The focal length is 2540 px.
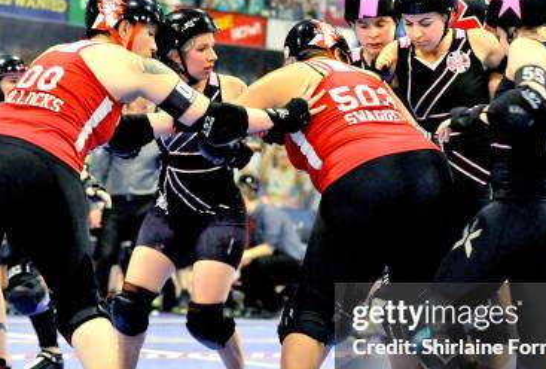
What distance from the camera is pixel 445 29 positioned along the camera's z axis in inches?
345

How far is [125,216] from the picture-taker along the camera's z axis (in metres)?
20.1

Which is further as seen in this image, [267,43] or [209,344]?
[267,43]

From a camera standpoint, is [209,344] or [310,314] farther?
[209,344]

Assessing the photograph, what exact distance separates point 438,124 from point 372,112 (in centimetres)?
125

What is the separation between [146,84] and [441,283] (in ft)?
3.57

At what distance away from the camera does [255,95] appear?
7908mm

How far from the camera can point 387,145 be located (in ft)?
25.1

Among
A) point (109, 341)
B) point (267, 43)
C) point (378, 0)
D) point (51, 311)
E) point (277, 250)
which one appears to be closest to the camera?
point (109, 341)

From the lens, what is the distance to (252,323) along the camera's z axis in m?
21.9

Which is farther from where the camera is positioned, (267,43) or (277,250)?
(267,43)

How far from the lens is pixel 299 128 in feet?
25.6

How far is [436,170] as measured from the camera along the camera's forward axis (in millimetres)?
7682

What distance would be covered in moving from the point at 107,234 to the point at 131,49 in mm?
12028

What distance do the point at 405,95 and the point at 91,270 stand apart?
79.0 inches

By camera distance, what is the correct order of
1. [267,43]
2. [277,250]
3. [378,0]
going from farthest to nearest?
[267,43]
[277,250]
[378,0]

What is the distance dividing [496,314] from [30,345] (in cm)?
821

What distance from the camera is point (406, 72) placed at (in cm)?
900

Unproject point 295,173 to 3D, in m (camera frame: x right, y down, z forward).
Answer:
(0.25, -0.13, 28.52)

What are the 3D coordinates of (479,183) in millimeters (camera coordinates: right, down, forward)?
(753, -3, 9265)

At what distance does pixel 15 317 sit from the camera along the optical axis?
2116cm

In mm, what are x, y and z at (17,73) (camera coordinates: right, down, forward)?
(-1147, -497, 11391)

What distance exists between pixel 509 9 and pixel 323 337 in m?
1.14
